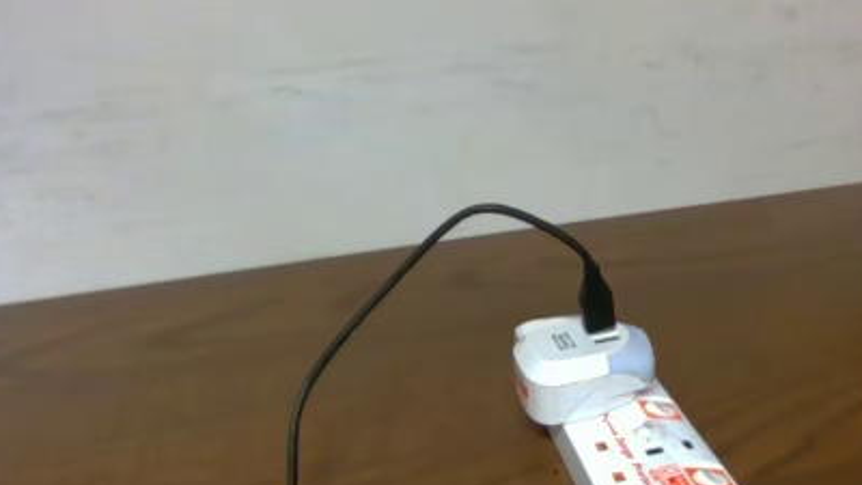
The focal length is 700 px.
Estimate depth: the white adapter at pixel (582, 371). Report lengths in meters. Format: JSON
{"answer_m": 0.34}

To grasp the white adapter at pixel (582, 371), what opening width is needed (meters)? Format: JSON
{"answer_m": 0.07}

